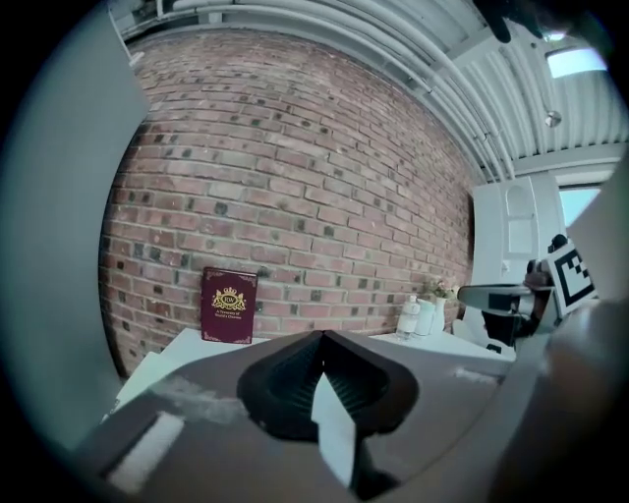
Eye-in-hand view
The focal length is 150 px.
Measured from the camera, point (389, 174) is 604 mm away.
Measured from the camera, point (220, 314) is 359 mm away.
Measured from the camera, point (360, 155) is 548 mm away.
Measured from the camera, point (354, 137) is 537 mm away.
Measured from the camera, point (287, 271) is 471 mm away.
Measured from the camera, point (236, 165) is 400 mm away.
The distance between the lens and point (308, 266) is 494 mm.
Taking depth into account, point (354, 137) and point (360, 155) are 96 mm apart.
